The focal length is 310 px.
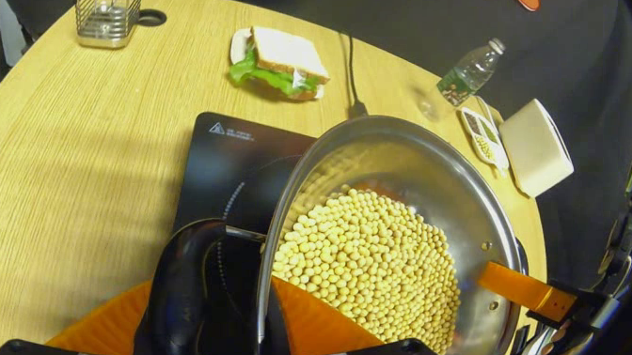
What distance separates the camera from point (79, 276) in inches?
6.77

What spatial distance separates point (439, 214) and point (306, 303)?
0.684 ft

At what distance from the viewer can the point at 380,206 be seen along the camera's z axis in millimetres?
258

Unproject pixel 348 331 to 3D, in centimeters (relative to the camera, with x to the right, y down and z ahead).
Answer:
(1.7, 6.2, 9.6)

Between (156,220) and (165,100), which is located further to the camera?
(165,100)

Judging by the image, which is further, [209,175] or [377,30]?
[377,30]

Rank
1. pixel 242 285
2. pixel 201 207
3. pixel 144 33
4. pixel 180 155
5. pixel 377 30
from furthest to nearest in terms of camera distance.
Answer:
pixel 377 30
pixel 144 33
pixel 180 155
pixel 201 207
pixel 242 285

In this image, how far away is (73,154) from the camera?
212 mm

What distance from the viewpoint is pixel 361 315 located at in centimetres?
19.4

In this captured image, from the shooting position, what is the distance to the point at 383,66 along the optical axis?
0.613m

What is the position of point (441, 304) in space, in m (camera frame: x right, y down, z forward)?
(0.125, 0.128, 0.237)

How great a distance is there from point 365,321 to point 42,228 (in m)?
0.268

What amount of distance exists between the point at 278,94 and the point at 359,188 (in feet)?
0.711

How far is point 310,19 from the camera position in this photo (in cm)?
58.4

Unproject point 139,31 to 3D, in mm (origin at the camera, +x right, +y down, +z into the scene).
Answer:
(-242, -247, 335)

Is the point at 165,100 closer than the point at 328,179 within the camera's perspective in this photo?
No

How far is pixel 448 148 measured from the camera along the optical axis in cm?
25.4

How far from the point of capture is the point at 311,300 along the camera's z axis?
120mm

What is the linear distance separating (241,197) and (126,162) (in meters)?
0.121

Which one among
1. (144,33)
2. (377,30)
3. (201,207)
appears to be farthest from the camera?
(377,30)

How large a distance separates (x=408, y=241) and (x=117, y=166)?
10.92 inches

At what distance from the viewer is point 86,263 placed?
0.590 feet

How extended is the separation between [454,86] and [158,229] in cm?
55.3
